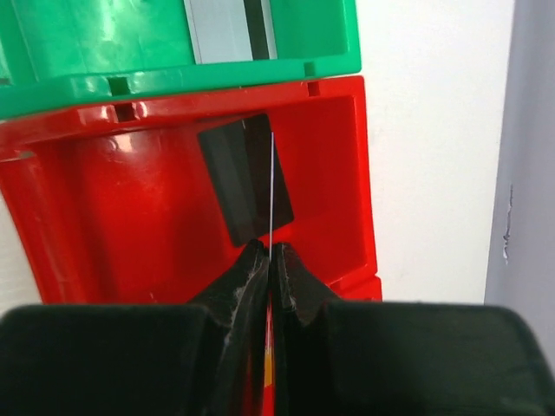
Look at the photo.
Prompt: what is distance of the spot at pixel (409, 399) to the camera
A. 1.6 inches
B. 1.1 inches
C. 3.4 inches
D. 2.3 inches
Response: B. 1.1 inches

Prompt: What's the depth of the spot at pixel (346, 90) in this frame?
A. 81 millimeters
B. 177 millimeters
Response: B. 177 millimeters

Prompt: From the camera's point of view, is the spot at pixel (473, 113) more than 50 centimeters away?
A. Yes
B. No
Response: B. No

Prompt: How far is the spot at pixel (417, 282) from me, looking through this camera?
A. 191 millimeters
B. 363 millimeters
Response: B. 363 millimeters

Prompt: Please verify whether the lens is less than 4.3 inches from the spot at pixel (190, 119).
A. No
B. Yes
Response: A. No

